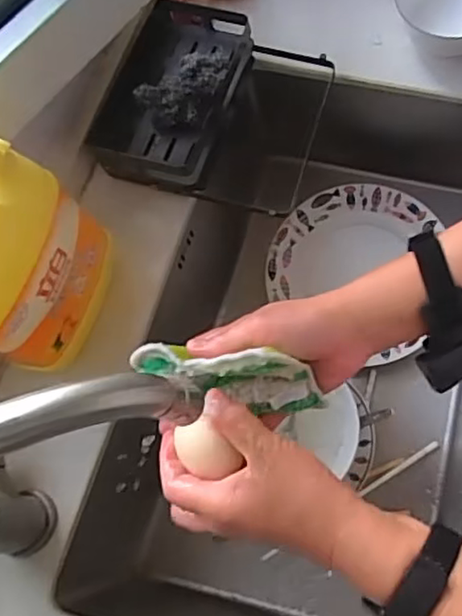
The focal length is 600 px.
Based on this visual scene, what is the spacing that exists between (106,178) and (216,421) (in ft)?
1.201

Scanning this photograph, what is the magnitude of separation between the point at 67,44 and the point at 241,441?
407 millimetres

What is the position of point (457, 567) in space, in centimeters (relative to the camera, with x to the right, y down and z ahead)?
(13.6, 15.2, 35.7)

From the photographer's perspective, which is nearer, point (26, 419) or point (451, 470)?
point (26, 419)

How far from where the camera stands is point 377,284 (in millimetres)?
424

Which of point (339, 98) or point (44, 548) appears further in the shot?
point (339, 98)

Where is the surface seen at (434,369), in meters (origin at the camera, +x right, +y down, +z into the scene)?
(0.153, 0.046, 0.438)

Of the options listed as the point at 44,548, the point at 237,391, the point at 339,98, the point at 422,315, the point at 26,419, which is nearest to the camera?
the point at 26,419

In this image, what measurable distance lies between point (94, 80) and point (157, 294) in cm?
24.7

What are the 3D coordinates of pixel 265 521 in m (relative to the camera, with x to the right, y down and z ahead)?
(0.026, 0.131, 0.397)

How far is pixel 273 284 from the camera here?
820 mm

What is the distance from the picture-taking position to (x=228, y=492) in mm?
411

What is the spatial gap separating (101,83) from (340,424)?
18.20 inches

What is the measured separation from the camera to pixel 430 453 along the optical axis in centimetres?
74.8

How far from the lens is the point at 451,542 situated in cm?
37.8

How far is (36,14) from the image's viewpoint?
20.08 inches

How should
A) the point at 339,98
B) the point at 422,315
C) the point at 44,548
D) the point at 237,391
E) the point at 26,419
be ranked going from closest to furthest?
the point at 26,419, the point at 422,315, the point at 237,391, the point at 44,548, the point at 339,98

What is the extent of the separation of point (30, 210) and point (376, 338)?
285mm

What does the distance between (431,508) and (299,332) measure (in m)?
0.432

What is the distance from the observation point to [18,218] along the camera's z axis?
0.491 m

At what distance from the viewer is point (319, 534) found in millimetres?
384

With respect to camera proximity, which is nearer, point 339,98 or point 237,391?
point 237,391

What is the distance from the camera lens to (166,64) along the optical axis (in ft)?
2.252
